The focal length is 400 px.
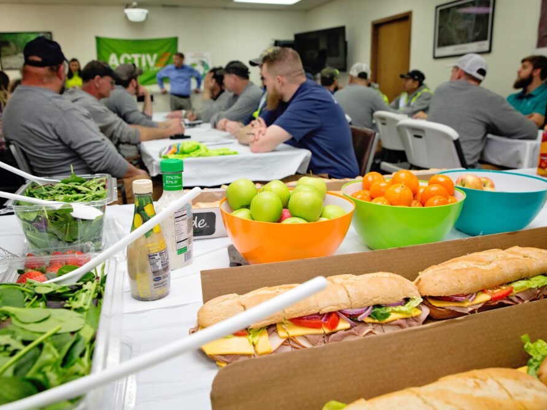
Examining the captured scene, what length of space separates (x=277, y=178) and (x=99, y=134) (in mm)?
1129

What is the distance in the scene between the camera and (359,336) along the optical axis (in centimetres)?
70

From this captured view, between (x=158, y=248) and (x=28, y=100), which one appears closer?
(x=158, y=248)

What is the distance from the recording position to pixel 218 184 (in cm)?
253

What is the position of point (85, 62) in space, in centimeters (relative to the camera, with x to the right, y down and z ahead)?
(-421, -319, 882)

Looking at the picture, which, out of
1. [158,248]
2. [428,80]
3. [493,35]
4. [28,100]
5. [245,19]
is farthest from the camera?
[245,19]

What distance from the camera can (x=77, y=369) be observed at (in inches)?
18.3

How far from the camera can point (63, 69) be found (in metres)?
2.34

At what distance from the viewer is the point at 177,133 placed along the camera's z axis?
11.7ft

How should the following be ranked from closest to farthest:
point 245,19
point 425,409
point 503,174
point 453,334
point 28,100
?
point 425,409
point 453,334
point 503,174
point 28,100
point 245,19

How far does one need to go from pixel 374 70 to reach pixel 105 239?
7.78 metres

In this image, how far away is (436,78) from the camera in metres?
6.33

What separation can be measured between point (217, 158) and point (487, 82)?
15.1 feet

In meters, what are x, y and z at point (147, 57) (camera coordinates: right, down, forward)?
(-2.93, -3.42, 9.19)

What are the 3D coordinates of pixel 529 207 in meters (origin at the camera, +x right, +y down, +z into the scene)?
(0.69, 0.01, 1.11)

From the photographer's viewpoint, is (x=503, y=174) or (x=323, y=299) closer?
(x=323, y=299)

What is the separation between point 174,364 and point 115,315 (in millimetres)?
142

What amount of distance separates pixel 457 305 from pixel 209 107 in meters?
4.73

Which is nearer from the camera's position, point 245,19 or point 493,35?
point 493,35

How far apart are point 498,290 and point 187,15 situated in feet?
32.7

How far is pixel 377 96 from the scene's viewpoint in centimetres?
456

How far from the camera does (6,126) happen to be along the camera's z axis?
221cm

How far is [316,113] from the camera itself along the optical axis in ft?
8.29
